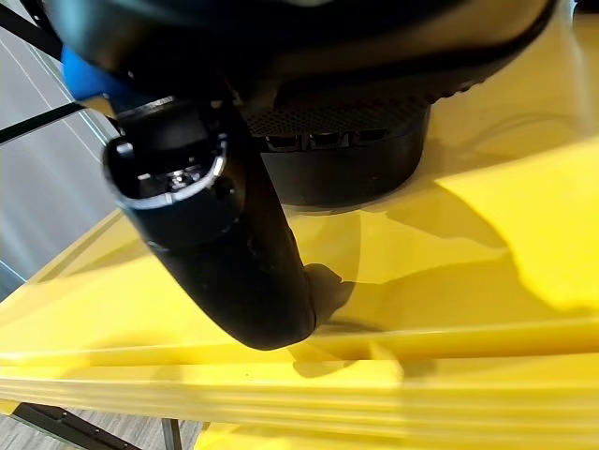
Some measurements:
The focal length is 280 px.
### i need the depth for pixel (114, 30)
Pixel (114, 30) sits about 4.4 centimeters away.

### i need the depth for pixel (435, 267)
Pixel (435, 267) sits about 10.1 centimeters away.

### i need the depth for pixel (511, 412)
Pixel (511, 412) sits about 7.4 centimeters away.

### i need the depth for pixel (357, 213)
Pixel (357, 213) sits about 15.0 centimeters away.

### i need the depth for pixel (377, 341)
Pixel (377, 341) sits about 9.0 centimeters away.

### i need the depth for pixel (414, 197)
Pixel (414, 197) sits about 14.0 centimeters away.

